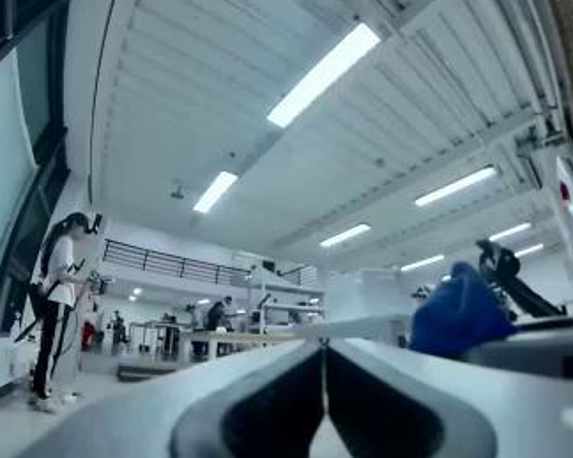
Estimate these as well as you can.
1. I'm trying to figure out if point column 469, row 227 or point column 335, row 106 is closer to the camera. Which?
point column 335, row 106
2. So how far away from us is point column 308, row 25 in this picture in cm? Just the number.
170
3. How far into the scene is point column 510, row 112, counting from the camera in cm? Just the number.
223
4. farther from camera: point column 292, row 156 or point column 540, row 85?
point column 292, row 156
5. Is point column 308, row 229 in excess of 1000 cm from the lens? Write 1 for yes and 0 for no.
0
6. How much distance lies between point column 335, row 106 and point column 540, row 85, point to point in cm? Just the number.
209
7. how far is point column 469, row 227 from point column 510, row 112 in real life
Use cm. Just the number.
281
